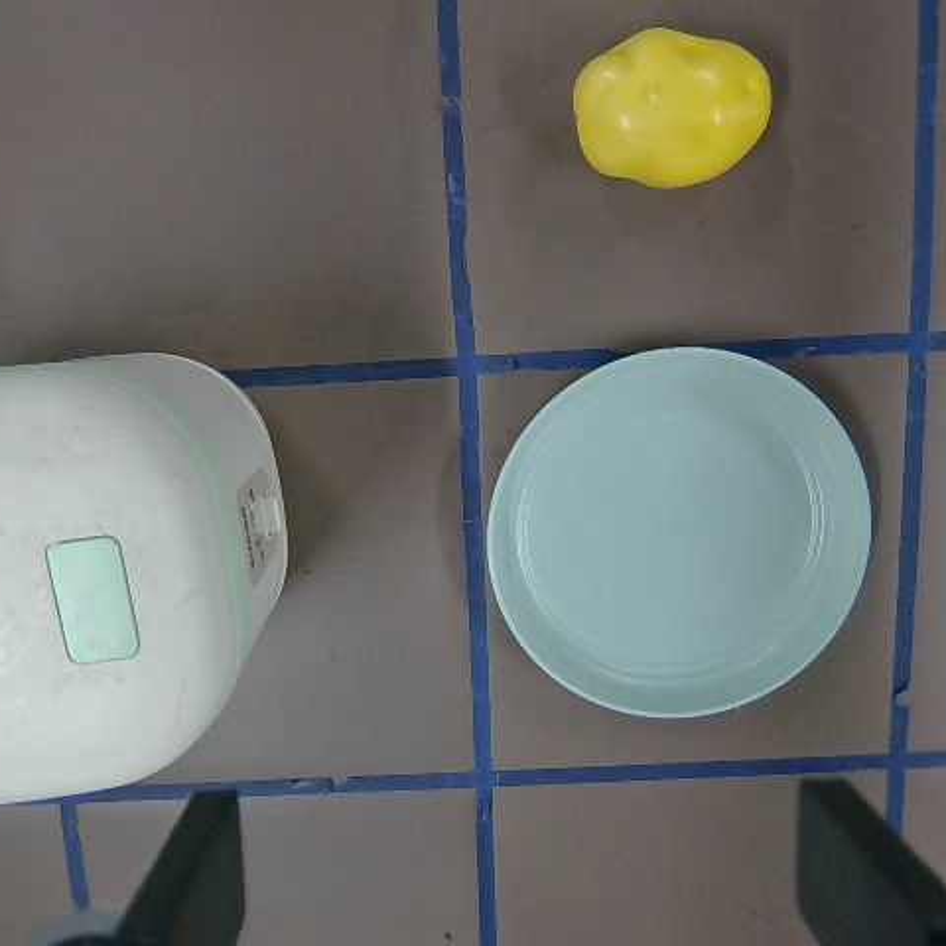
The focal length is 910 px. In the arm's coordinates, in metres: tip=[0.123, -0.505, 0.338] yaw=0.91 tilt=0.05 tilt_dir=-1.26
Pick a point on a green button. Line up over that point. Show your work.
Green button: pixel (83, 566)
Spot straight below the gripper: (485, 496)
Offset right in the image ≈ -0.143 m
Offset up in the image ≈ 0.008 m, ignoring height (the point only appears below the landing spot because of the viewpoint)
Image right, in the arm's axes = (cos(yaw), sin(yaw)) = (cos(0.91), sin(0.91)) = (0.614, 0.790)
Image up, in the arm's axes = (-sin(yaw), cos(yaw)) = (-0.790, 0.614)
Move = offset right · image right + offset up · image up = -0.143 · (0.614, 0.790) + 0.008 · (-0.790, 0.614) = (-0.094, -0.108) m
Goal = tip + move = (0.123, -0.505) + (-0.094, -0.108) = (0.029, -0.613) m
Distance to move = √((-0.094)² + (-0.108)²) = 0.143 m
Lined up before the move (within 0.02 m)? 0.143 ≥ 0.02, so no
